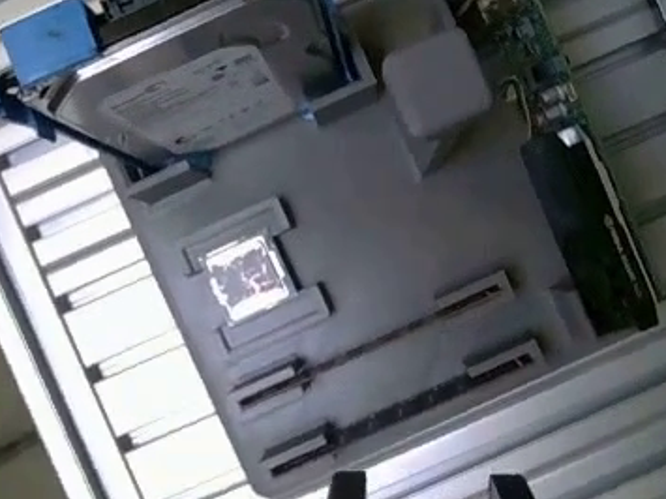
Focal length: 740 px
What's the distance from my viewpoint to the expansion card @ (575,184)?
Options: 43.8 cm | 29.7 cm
29.7 cm

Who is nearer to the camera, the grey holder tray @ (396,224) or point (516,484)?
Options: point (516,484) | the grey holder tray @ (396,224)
point (516,484)

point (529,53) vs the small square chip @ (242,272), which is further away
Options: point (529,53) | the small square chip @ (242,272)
the small square chip @ (242,272)

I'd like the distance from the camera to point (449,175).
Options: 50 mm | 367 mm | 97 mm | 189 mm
367 mm

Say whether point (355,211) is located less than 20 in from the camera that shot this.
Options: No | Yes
Yes

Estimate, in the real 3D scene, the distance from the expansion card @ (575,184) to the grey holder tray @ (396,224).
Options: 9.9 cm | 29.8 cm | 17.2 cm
9.9 cm

